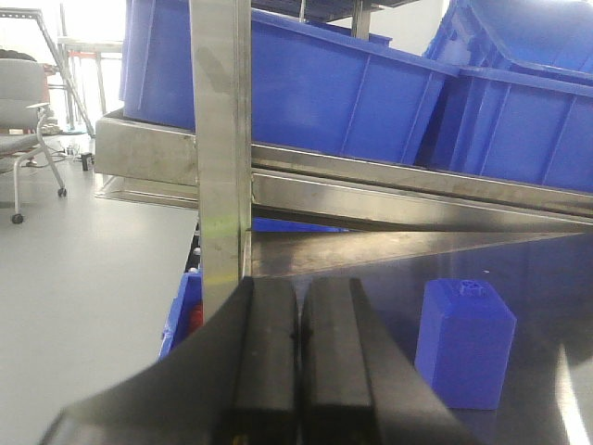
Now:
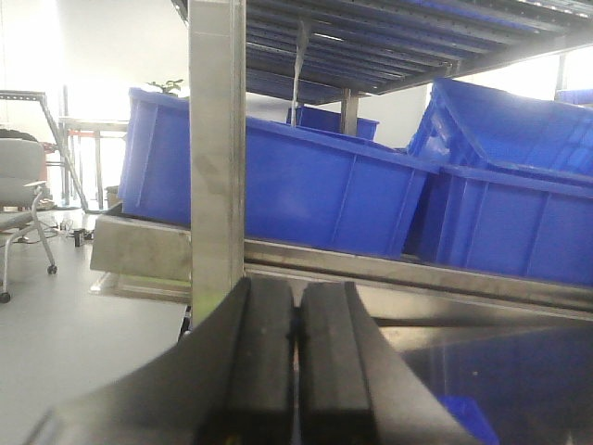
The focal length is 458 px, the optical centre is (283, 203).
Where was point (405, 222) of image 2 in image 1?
[419, 130]
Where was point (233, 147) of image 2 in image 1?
[238, 39]
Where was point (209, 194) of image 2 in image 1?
[214, 91]
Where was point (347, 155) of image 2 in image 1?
[361, 55]
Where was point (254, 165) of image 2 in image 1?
[260, 65]
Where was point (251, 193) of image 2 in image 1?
[258, 96]
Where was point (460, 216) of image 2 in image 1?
[479, 120]
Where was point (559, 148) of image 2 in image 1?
[585, 55]
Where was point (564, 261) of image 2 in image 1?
[583, 169]
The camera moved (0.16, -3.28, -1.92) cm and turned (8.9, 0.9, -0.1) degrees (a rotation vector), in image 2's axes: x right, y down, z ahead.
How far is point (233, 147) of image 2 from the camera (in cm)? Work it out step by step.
Match in image 1: (238, 39)
Lens distortion: small
With the camera's turn undone = (238, 39) rotated by (-8.9, -0.9, 0.1) degrees = (233, 115)
Disparity in y = 115 - 147 = -32 px
Pixels from centre = 115 - 203 = -88 px
Depth = (focal length · move down - pixels from centre · move ahead) / disparity = (458 · (-3.28) - (-88) · (-1.92)) / (-32) = (-1502.24 - 168.96) / (-32) = -1671.2 / (-32) = 52.2 cm
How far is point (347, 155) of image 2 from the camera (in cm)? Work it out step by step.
Match in image 1: (361, 55)
Lens distortion: small
With the camera's turn undone = (361, 55) rotated by (-8.9, -0.9, 0.1) degrees = (351, 131)
Disparity in y = 131 - 155 = -24 px
Pixels from centre = 131 - 203 = -72 px
Depth = (focal length · move down - pixels from centre · move ahead) / disparity = (458 · (-3.28) - (-72) · (-1.92)) / (-24) = (-1502.24 - 138.24) / (-24) = -1640.48 / (-24) = 68.4 cm
